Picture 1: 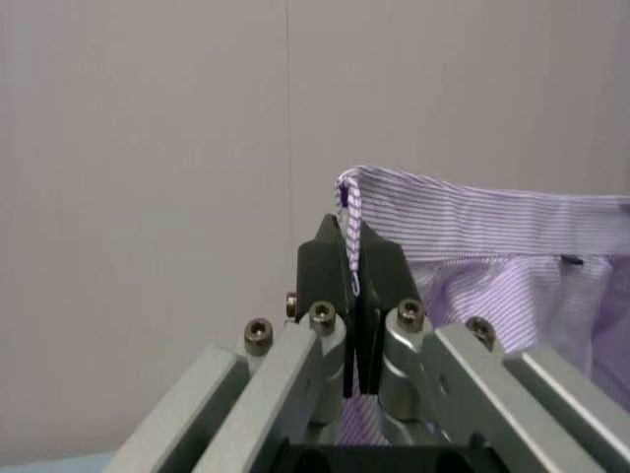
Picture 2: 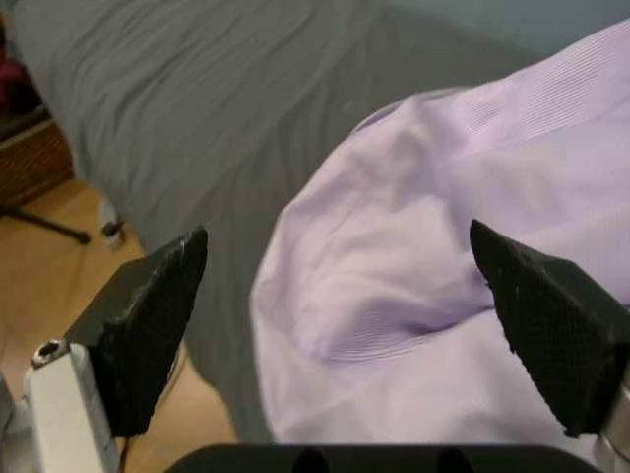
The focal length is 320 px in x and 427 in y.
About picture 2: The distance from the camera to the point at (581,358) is 7.6 cm.
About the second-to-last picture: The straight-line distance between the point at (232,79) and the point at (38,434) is 49.7 cm.
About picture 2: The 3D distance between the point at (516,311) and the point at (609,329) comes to 2.8 cm.
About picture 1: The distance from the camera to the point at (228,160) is 42.8 cm.
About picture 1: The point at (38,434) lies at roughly 48.2 cm from the camera.
